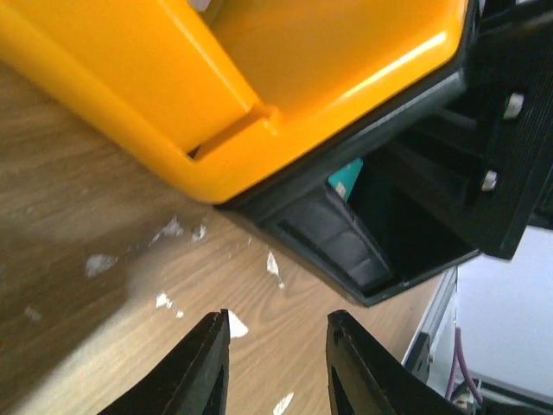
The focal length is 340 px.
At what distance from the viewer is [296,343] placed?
18.2 cm

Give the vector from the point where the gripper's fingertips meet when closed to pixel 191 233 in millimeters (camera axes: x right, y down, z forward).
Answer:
(-30, -27, 23)

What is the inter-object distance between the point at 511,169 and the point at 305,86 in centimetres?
6.2

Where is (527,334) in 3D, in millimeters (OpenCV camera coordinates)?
(401, 196, 533)

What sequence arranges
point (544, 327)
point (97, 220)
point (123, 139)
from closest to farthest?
1. point (123, 139)
2. point (97, 220)
3. point (544, 327)

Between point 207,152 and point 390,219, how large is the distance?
0.409 ft

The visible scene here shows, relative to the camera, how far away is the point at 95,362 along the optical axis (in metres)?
0.095

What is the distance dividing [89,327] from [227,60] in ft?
0.260

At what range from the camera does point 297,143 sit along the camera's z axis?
0.251 feet

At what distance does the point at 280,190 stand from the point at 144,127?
35mm

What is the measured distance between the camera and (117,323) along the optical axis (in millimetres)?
99

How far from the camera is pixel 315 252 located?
0.387ft

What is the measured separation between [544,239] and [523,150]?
0.491 meters

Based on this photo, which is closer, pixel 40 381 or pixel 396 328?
pixel 40 381

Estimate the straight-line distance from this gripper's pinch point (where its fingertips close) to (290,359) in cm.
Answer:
9.5

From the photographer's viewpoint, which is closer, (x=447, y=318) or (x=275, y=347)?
(x=275, y=347)

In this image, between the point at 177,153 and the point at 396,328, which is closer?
the point at 177,153

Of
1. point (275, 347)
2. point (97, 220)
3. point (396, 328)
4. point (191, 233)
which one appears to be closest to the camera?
point (97, 220)

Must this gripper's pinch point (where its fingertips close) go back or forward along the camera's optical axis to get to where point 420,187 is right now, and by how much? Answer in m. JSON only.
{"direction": "forward", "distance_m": 0.018}

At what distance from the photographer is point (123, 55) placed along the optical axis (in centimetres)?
5.5

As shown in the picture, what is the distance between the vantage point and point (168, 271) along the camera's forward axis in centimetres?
11.2

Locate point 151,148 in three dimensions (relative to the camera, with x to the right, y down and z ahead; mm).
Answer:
(-25, -13, 68)

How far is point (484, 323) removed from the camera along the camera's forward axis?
572 millimetres

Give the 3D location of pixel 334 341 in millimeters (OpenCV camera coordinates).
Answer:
(15, 34, 87)

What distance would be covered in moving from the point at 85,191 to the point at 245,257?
2.75 inches

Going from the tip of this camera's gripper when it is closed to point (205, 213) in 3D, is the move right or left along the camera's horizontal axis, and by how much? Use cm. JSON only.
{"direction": "left", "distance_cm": 2.6}

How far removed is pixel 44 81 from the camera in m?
0.056
